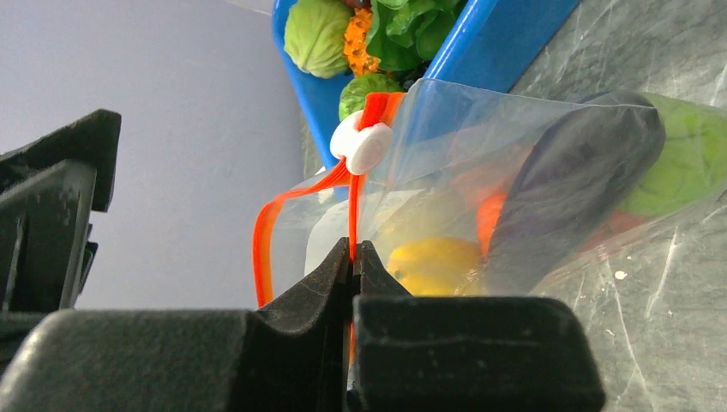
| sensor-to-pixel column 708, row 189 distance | 23.6 centimeters |
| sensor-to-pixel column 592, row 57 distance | 29.9 centimeters |
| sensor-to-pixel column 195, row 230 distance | 68.6 centimeters |
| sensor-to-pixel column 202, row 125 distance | 72.1 centimeters |
